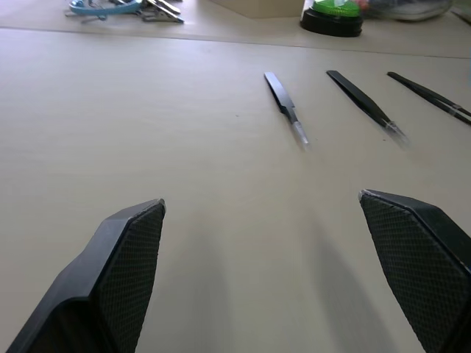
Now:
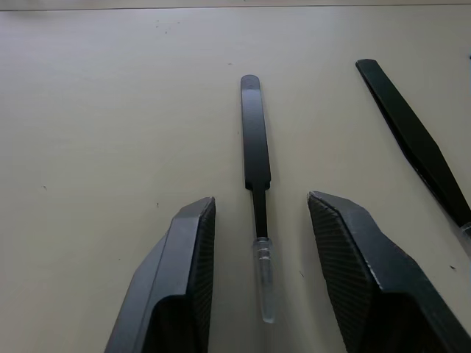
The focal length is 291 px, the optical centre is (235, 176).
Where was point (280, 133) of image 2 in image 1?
[296, 101]
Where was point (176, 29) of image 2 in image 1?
[218, 55]
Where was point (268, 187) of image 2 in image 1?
[296, 118]
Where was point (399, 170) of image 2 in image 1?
[360, 117]
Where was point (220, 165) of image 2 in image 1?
[268, 110]
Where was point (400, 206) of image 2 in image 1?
[363, 128]
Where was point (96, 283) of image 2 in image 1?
[223, 144]
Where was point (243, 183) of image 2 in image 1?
[283, 117]
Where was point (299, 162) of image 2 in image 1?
[309, 111]
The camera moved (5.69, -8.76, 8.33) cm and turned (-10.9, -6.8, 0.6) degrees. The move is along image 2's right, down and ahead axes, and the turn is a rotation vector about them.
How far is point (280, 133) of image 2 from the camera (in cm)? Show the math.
Match in image 1: (296, 101)
Lens distortion: small
Corrected for the turn = (296, 101) rotated by (10.9, 6.8, -0.6) degrees = (338, 33)
Parallax in y = 33 - 133 = -100 px
Pixels from centre = 33 - 176 = -143 px
Depth = (focal length × move down - pixels from centre × move ahead) / parallax = (291 × (-8.76) - (-143) × 8.33) / (-100) = (-2549.16 - (-1191.19)) / (-100) = -1357.97 / (-100) = 13.6 cm
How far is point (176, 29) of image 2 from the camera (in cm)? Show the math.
Match in image 1: (218, 55)
Lens distortion: small
Corrected for the turn = (218, 55) rotated by (10.9, 6.8, -0.6) degrees = (251, -16)
Parallax in x = 251 - 176 = 75 px
Pixels from centre = 251 - 235 = 16 px
Depth = (focal length × move right - pixels from centre × move ahead) / parallax = (291 × 5.69 - 16 × 8.33) / 75 = (1655.79 - 133.28) / 75 = 1522.51 / 75 = 20.3 cm
